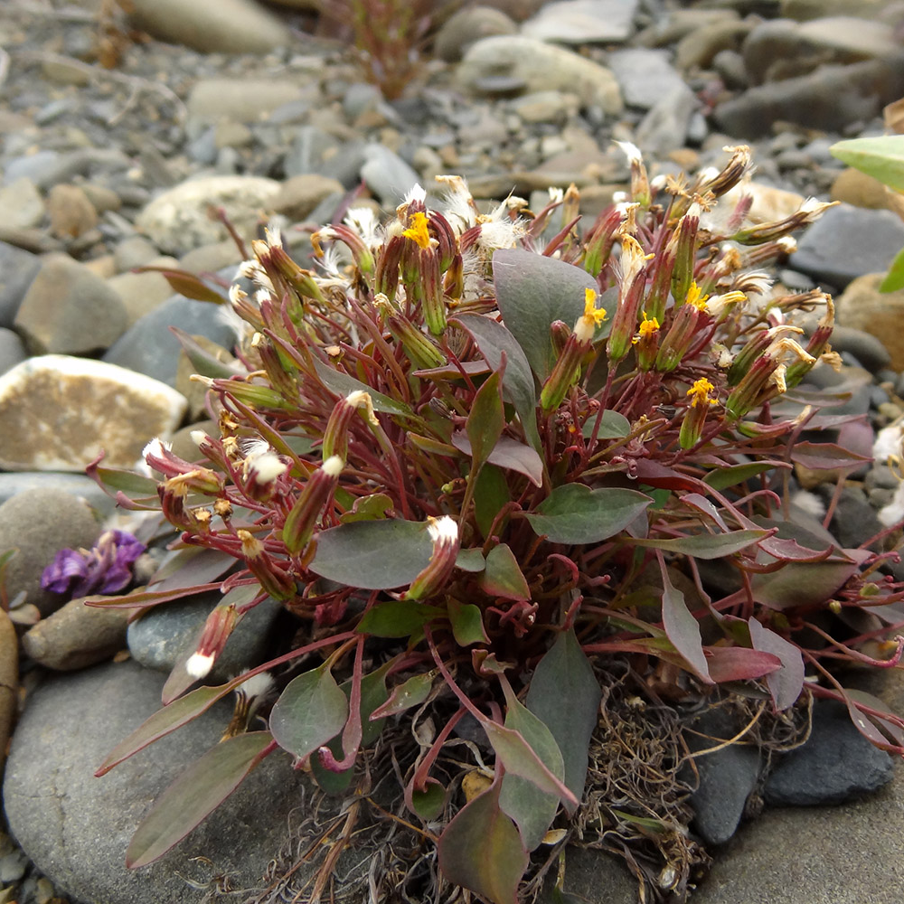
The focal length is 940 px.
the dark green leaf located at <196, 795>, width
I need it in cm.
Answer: 0.6 cm
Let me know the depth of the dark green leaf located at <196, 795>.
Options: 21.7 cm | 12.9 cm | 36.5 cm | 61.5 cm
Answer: 12.9 cm
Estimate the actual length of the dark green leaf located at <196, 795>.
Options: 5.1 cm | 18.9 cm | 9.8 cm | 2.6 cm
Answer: 2.6 cm
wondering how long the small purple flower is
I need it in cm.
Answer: 2.0 cm
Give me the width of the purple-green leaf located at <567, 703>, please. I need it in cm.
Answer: 1.0 cm
